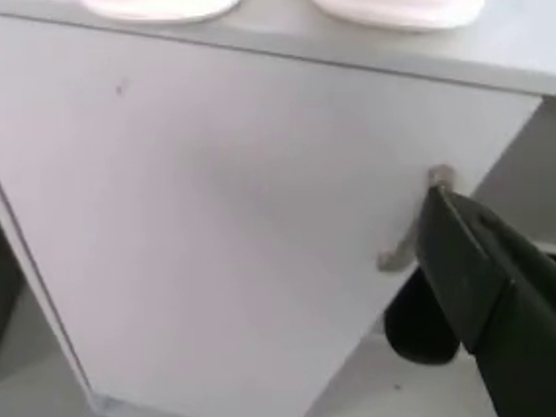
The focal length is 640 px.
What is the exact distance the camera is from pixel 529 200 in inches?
18.62

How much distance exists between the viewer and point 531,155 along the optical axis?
48.6 cm

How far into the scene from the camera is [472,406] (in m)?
0.80

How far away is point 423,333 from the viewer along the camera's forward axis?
619mm

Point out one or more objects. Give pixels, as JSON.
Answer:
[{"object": "metal door handle", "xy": [396, 257]}]
